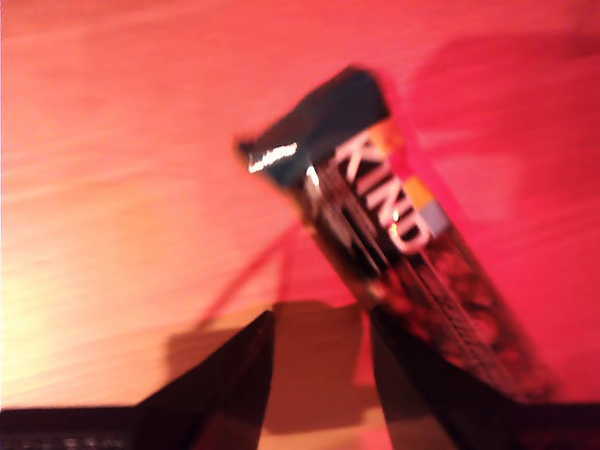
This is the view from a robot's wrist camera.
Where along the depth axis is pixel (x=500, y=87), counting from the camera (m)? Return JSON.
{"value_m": 0.148}
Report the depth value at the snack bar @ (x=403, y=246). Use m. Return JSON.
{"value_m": 0.126}
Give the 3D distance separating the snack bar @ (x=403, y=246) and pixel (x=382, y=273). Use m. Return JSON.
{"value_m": 0.011}
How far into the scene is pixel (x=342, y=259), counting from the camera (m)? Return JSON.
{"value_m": 0.138}
